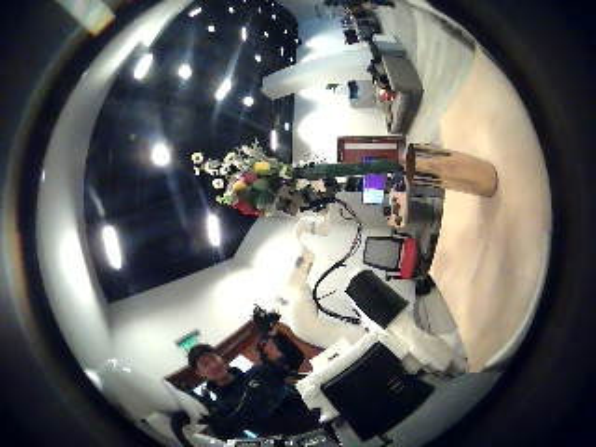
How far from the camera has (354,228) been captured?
255.2cm

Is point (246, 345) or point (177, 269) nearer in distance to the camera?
point (246, 345)

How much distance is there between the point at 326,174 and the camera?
0.375 meters

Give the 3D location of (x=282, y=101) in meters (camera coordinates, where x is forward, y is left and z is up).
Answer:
(3.806, 0.405, 3.938)

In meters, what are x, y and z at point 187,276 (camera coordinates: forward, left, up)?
(2.267, 2.131, -1.122)

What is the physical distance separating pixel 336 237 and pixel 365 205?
82.5 cm

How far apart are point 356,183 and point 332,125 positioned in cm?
220.8

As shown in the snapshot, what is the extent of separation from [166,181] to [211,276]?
75.38 inches

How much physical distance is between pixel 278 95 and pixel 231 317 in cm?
528.8

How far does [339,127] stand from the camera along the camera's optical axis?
12.277 feet

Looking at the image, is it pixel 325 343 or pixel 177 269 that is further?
pixel 177 269

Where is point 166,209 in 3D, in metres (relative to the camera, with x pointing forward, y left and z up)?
(1.851, 2.141, 0.179)

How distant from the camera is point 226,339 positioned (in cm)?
107.2

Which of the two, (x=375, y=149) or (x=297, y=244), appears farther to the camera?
(x=375, y=149)

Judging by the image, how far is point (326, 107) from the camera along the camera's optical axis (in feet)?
12.257

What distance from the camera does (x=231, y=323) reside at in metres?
1.393

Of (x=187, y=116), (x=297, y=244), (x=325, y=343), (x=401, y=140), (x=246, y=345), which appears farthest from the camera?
(x=401, y=140)

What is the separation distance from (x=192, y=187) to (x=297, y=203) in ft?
8.817

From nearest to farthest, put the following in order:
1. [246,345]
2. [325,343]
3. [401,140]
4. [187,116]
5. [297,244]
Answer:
[325,343] < [297,244] < [246,345] < [187,116] < [401,140]

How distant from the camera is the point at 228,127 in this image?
2.544 meters

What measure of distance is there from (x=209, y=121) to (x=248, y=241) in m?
2.870

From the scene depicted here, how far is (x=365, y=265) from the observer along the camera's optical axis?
2.088 metres

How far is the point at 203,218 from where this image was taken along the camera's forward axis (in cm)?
254.1
